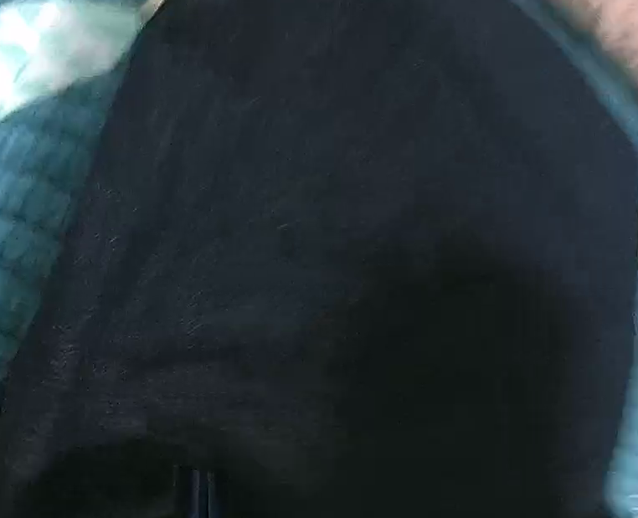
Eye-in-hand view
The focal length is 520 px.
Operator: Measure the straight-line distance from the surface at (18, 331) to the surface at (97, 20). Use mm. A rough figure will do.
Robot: roughly 149 millimetres
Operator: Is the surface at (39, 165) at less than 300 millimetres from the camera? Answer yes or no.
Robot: yes
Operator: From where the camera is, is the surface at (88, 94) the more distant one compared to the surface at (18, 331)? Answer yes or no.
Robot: yes
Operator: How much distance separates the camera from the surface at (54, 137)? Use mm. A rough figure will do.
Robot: roughly 185 millimetres
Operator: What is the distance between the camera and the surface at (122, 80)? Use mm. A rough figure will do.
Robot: roughly 203 millimetres
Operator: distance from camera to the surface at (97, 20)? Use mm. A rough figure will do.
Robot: roughly 208 millimetres
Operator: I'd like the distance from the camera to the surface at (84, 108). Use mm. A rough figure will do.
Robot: roughly 193 millimetres
